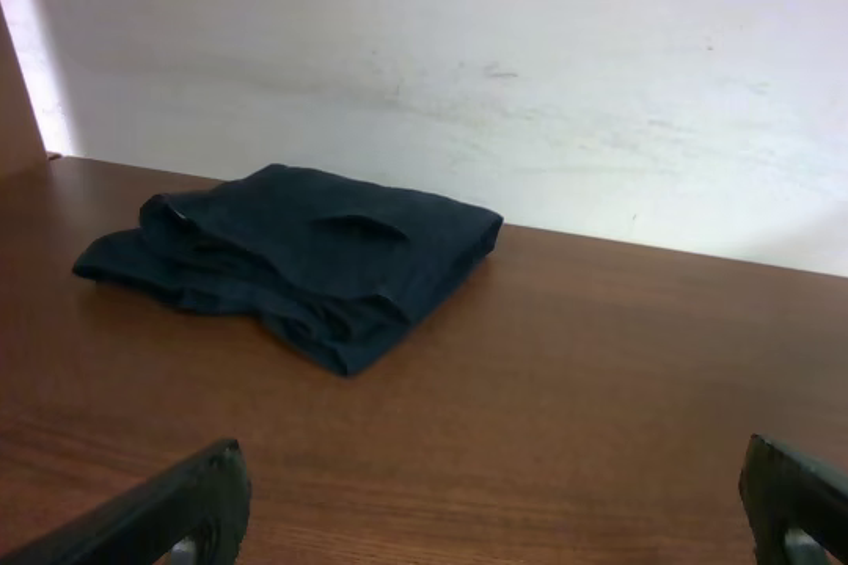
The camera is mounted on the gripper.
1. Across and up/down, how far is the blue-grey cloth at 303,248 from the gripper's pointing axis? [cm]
In the gripper's own frame, pointing the fingers straight at the blue-grey cloth at 303,248 calls for a shift of 16.4 cm left and 8.9 cm down.
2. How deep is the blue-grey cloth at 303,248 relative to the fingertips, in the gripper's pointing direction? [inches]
The remaining forward travel before the fingers are even with the blue-grey cloth at 303,248 is 12.8 in.
